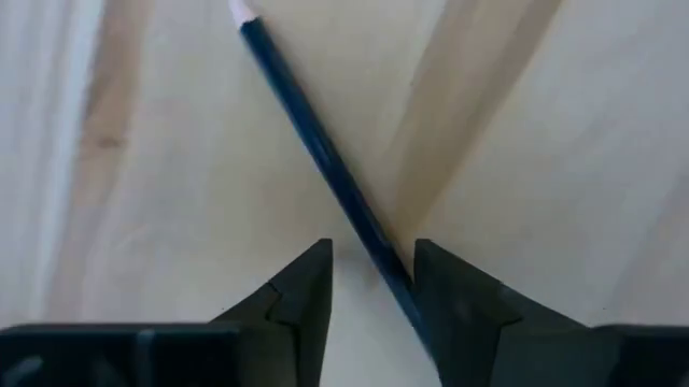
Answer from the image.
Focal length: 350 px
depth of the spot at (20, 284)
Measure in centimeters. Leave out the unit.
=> 12.4
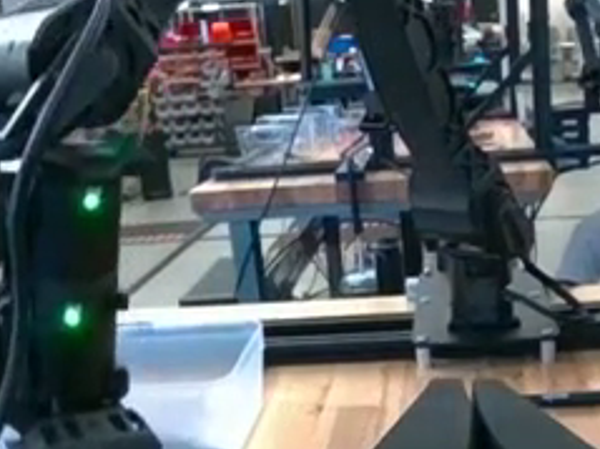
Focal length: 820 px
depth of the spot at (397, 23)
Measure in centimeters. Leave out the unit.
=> 56.1
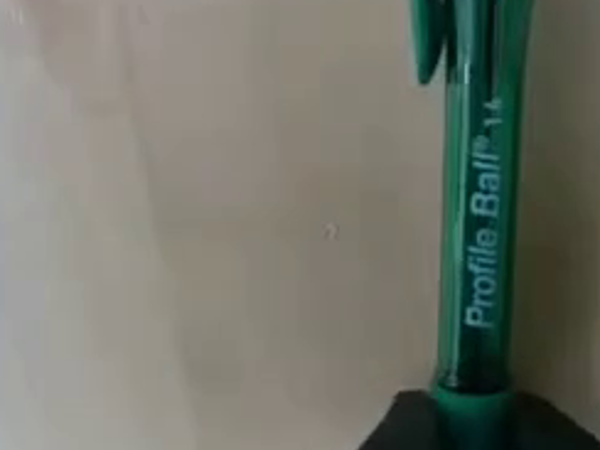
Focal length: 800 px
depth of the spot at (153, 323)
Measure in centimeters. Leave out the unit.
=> 10.8
